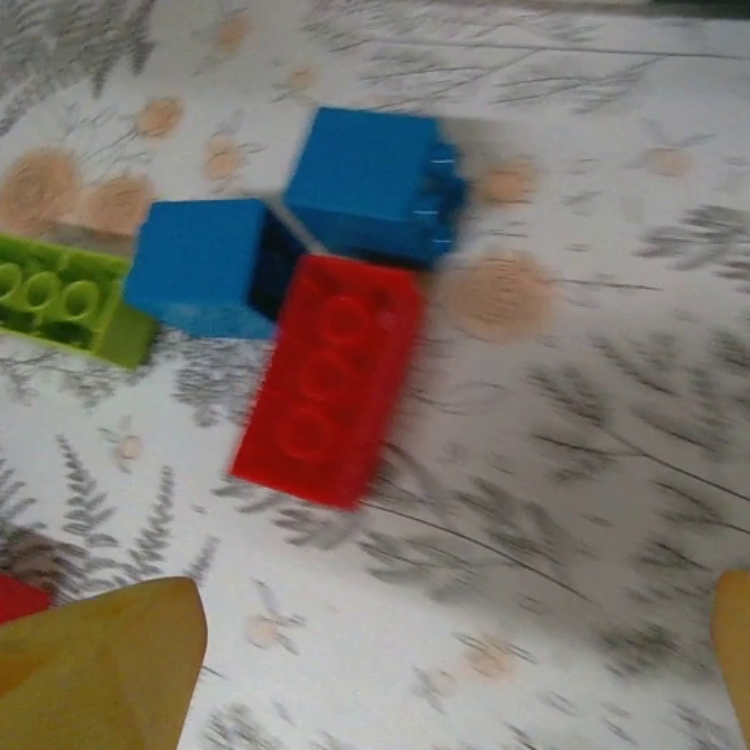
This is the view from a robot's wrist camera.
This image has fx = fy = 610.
**Question:** right or left: the small blue brick at x=378, y=191 position relative to gripper in the photo?
**Answer:** left

**Question:** Left or right: which way does the small blue brick at x=378, y=191 travel to reach the lime green lego at x=46, y=292 in this shot?
**Answer:** left

**Question:** With this view, which vertical direction should the gripper go to avoid bumping into the lime green lego at x=46, y=292?
**Answer:** down

